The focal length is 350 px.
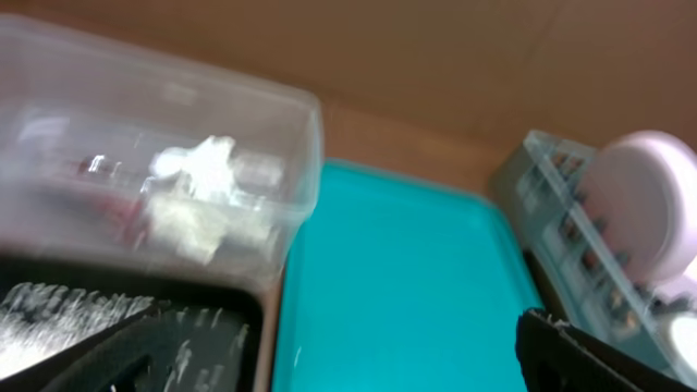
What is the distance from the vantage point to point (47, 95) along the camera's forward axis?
372 millimetres

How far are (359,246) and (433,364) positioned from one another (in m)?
0.15

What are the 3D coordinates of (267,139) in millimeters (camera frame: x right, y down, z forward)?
(-102, -71, 440)

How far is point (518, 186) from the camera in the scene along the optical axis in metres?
0.53

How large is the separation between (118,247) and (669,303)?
0.64 metres

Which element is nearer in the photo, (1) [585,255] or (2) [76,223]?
(2) [76,223]

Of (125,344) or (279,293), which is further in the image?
(279,293)

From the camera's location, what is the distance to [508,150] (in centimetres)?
72.4

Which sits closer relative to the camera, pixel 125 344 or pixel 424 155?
pixel 125 344

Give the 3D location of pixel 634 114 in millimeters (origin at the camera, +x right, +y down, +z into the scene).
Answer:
(541, -156, 664)

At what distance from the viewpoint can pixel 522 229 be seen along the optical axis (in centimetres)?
50.1

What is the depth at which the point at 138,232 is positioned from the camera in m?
0.31

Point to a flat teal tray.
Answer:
(403, 284)

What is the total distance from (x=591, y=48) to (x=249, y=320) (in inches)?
25.81

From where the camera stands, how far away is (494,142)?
70.9 centimetres

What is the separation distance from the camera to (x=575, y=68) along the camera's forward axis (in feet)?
1.96

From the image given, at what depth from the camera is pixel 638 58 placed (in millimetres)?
586

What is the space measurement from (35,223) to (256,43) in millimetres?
407
